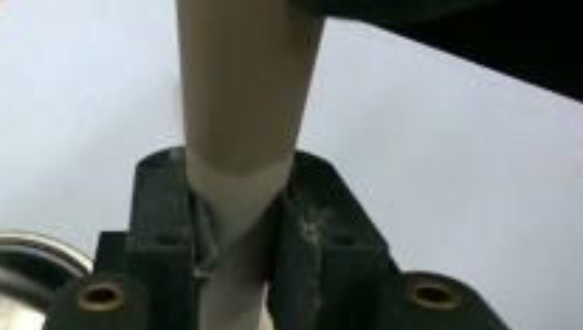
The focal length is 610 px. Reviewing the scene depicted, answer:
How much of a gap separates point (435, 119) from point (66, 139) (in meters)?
0.26

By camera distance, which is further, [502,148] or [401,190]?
[502,148]

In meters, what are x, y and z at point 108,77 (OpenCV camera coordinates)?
(-0.135, -0.064, 0.433)

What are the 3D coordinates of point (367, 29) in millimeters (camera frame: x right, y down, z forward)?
(60, -112, 521)

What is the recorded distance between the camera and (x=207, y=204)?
87 millimetres

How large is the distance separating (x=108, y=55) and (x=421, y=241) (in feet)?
0.85

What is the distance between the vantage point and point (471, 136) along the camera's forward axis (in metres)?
0.45

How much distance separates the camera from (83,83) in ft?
1.39

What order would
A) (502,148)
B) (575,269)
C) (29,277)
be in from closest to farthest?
(29,277), (575,269), (502,148)

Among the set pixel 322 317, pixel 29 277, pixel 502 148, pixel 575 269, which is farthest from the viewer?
pixel 502 148

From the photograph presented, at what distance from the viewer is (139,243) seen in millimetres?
75

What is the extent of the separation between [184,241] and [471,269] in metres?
0.32

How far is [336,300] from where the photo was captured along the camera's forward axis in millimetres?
79

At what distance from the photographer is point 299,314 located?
0.08 metres

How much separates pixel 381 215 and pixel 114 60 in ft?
0.74

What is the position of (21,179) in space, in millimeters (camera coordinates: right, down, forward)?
(-167, 9, 357)

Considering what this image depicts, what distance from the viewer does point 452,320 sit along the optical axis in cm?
7.1

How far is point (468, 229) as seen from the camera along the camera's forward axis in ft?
1.29

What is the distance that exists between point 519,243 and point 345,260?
341 mm

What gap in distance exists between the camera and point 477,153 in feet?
1.45

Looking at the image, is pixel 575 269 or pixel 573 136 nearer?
pixel 575 269

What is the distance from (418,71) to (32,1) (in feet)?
1.05
